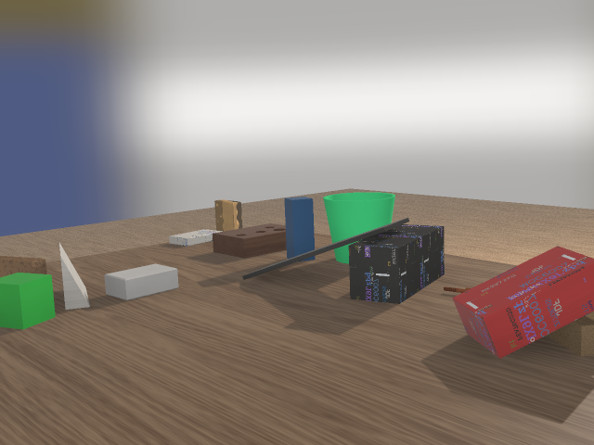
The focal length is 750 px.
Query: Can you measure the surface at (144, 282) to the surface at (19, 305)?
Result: 134 millimeters
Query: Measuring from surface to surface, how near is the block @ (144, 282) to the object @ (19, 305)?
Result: 74 millimeters
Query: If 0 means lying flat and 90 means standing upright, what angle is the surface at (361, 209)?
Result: 80°
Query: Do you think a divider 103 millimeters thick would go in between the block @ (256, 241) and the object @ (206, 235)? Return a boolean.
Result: False
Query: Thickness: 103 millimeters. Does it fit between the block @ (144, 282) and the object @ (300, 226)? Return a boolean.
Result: True
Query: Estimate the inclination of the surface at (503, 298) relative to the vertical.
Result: 68°
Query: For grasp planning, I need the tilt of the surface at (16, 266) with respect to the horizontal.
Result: 88°
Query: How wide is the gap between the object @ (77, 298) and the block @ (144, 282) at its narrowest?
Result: 18 millimeters
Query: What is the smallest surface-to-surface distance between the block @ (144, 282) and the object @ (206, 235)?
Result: 216 millimeters
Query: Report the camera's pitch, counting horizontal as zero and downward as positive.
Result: 9°
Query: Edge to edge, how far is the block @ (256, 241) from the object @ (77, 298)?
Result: 204 millimeters
